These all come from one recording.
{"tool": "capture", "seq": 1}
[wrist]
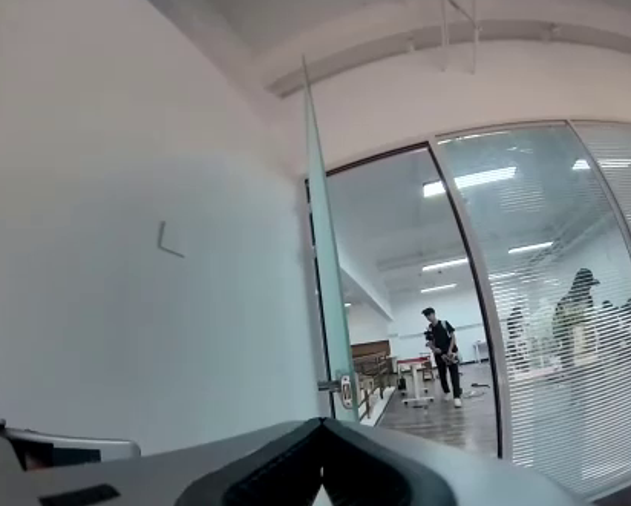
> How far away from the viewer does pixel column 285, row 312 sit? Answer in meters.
1.088 m
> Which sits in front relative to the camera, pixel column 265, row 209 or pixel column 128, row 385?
Pixel column 128, row 385
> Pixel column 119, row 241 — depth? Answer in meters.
0.483 m
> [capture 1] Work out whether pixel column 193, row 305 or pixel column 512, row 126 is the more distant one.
Pixel column 512, row 126
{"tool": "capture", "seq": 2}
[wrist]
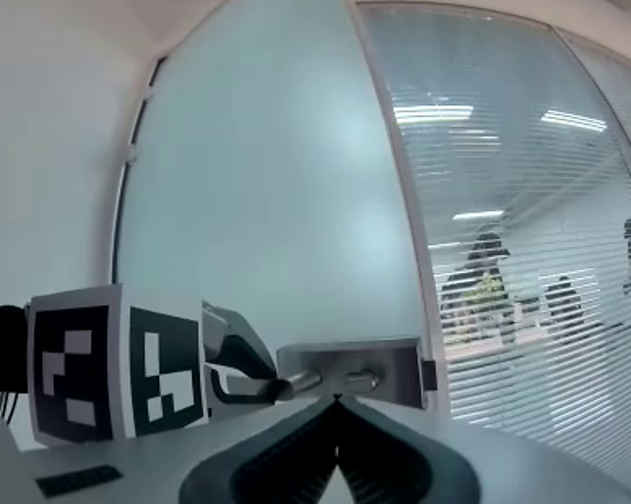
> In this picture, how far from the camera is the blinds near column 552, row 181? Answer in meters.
0.544 m
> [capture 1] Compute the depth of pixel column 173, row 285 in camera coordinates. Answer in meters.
0.592 m
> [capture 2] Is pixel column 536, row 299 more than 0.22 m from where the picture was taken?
Yes
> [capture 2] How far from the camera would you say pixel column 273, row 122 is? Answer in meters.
0.713 m
